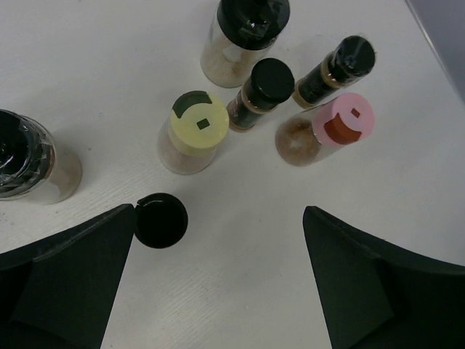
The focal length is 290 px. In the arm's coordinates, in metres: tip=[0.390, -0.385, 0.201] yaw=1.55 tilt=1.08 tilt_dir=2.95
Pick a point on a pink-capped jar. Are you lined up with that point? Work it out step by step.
Pink-capped jar: pixel (338, 123)
Going straight down, the gripper lands at: (177, 219)
Error right in the picture ≈ 0.124 m
Error up in the picture ≈ 0.084 m
Picture right, in the arm's axes = (cos(yaw), sin(yaw)) = (cos(1.55), sin(1.55)) = (0.021, 1.000)
Picture up, in the arm's axes = (-sin(yaw), cos(yaw)) = (-1.000, 0.021)
Move = error right * picture right + error up * picture up = 0.124 * (0.021, 1.000) + 0.084 * (-1.000, 0.021) = (-0.081, 0.126) m
Target = tip + move = (0.390, -0.385) + (-0.081, 0.126) = (0.309, -0.259) m
Distance to move = sqrt((-0.081)^2 + 0.126^2) = 0.150 m
Lined up (within 0.02 m)? 0.150 >= 0.02, so no
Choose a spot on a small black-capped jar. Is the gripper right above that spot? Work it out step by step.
Small black-capped jar: pixel (161, 220)
Going straight down, the gripper lands at: (177, 219)
Error right in the picture ≈ -0.025 m
Error up in the picture ≈ -0.004 m
Picture right, in the arm's axes = (cos(yaw), sin(yaw)) = (cos(1.55), sin(1.55)) = (0.021, 1.000)
Picture up, in the arm's axes = (-sin(yaw), cos(yaw)) = (-1.000, 0.021)
Move = error right * picture right + error up * picture up = -0.025 * (0.021, 1.000) + (-0.004) * (-1.000, 0.021) = (0.003, -0.025) m
Target = tip + move = (0.390, -0.385) + (0.003, -0.025) = (0.393, -0.410) m
Distance to move = sqrt(0.003^2 + (-0.025)^2) = 0.025 m
Lined up (within 0.02 m)? 0.025 >= 0.02, so no
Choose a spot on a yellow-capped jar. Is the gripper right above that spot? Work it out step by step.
Yellow-capped jar: pixel (195, 127)
Going straight down, the gripper lands at: (177, 219)
Error right in the picture ≈ -0.003 m
Error up in the picture ≈ 0.067 m
Picture right, in the arm's axes = (cos(yaw), sin(yaw)) = (cos(1.55), sin(1.55)) = (0.021, 1.000)
Picture up, in the arm's axes = (-sin(yaw), cos(yaw)) = (-1.000, 0.021)
Move = error right * picture right + error up * picture up = -0.003 * (0.021, 1.000) + 0.067 * (-1.000, 0.021) = (-0.067, -0.002) m
Target = tip + move = (0.390, -0.385) + (-0.067, -0.002) = (0.323, -0.387) m
Distance to move = sqrt((-0.067)^2 + (-0.002)^2) = 0.067 m
Lined up (within 0.02 m)? 0.067 >= 0.02, so no
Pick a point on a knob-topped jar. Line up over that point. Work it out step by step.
Knob-topped jar: pixel (247, 29)
Going straight down, the gripper lands at: (177, 219)
Error right in the picture ≈ 0.037 m
Error up in the picture ≈ 0.156 m
Picture right, in the arm's axes = (cos(yaw), sin(yaw)) = (cos(1.55), sin(1.55)) = (0.021, 1.000)
Picture up, in the arm's axes = (-sin(yaw), cos(yaw)) = (-1.000, 0.021)
Move = error right * picture right + error up * picture up = 0.037 * (0.021, 1.000) + 0.156 * (-1.000, 0.021) = (-0.155, 0.040) m
Target = tip + move = (0.390, -0.385) + (-0.155, 0.040) = (0.235, -0.345) m
Distance to move = sqrt((-0.155)^2 + 0.040^2) = 0.160 m
Lined up before the move (within 0.02 m)? 0.160 >= 0.02, so no
